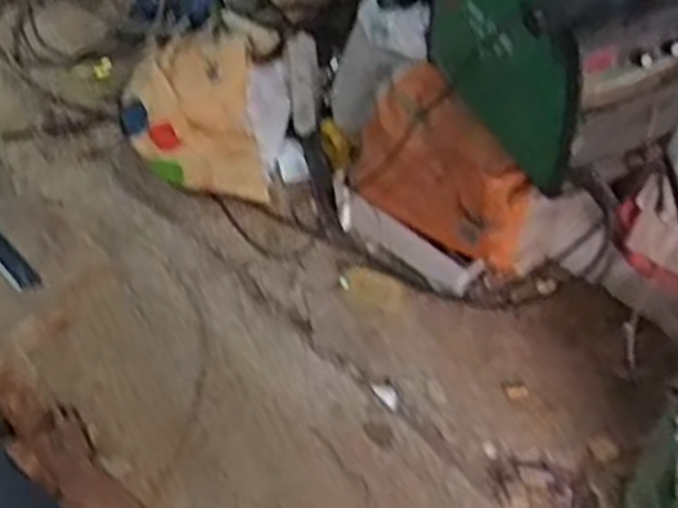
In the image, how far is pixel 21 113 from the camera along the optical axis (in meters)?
1.86

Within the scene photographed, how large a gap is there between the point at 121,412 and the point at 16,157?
2.099 ft

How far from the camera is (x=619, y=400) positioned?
1.58 meters

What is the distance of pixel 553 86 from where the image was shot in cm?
121.8

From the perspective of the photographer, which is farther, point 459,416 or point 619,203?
point 459,416

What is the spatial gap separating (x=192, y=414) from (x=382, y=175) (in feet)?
1.76

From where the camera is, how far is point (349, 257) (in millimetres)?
1699

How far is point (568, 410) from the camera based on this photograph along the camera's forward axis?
1558 millimetres

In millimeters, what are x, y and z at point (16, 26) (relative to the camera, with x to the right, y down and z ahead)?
(-759, -536, 1996)

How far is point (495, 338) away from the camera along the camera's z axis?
161.3 centimetres

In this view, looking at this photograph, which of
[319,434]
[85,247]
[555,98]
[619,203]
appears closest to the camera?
[85,247]

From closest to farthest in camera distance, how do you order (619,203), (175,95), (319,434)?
(619,203) < (319,434) < (175,95)

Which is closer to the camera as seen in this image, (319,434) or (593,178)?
(593,178)

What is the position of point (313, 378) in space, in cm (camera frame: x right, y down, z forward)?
(-4.6, 22.3, 155.8)

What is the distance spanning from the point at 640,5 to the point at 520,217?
391mm

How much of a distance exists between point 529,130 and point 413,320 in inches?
17.55

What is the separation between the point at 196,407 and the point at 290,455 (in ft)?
0.62

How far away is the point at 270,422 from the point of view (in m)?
1.52

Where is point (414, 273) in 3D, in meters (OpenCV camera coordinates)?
(0.145, 0.037, 1.681)

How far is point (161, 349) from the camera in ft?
5.15

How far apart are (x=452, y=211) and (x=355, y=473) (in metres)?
0.47

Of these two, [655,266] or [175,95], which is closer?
[655,266]

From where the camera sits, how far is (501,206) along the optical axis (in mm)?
1370
